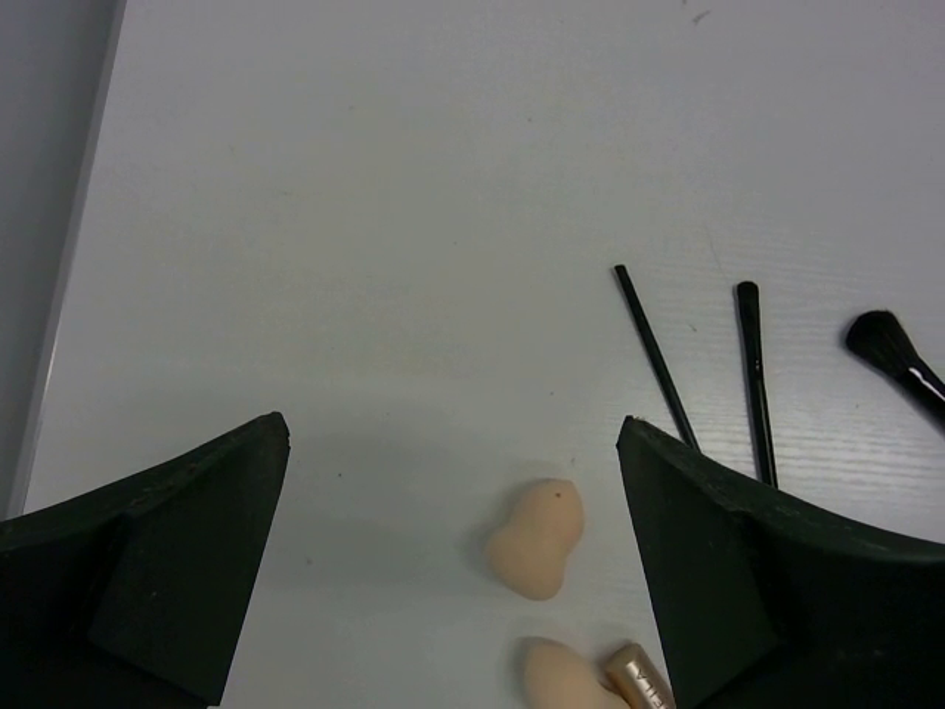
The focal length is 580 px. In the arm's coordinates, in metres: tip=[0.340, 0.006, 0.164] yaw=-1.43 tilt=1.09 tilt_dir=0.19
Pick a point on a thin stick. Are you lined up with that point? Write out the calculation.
Thin stick: pixel (647, 338)
Spot straight below the gripper: (492, 454)
Gap right in the picture ≈ 0.081 m
Gap up in the picture ≈ 0.057 m
Picture right, in the arm's axes = (cos(yaw), sin(yaw)) = (cos(-1.43), sin(-1.43)) = (0.140, -0.990)
Picture up, in the arm's axes = (-sin(yaw), cos(yaw)) = (0.990, 0.140)
Move = gap right · picture right + gap up · picture up = 0.081 · (0.140, -0.990) + 0.057 · (0.990, 0.140) = (0.068, -0.072) m
New position = tip + move = (0.340, 0.006) + (0.068, -0.072) = (0.408, -0.066) m
Distance to move = √(0.068² + (-0.072)²) = 0.099 m
Lined up (within 0.02 m)? 0.099 ≥ 0.02, so no
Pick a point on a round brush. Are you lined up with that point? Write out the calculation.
Round brush: pixel (877, 338)
Spot straight below the gripper: (492, 454)
Gap right in the picture ≈ 0.191 m
Gap up in the picture ≈ 0.053 m
Picture right, in the arm's axes = (cos(yaw), sin(yaw)) = (cos(-1.43), sin(-1.43)) = (0.140, -0.990)
Picture up, in the arm's axes = (-sin(yaw), cos(yaw)) = (0.990, 0.140)
Move = gap right · picture right + gap up · picture up = 0.191 · (0.140, -0.990) + 0.053 · (0.990, 0.140) = (0.079, -0.182) m
New position = tip + move = (0.340, 0.006) + (0.079, -0.182) = (0.419, -0.176) m
Distance to move = √(0.079² + (-0.182)²) = 0.198 m
Lined up (within 0.02 m)? 0.198 ≥ 0.02, so no
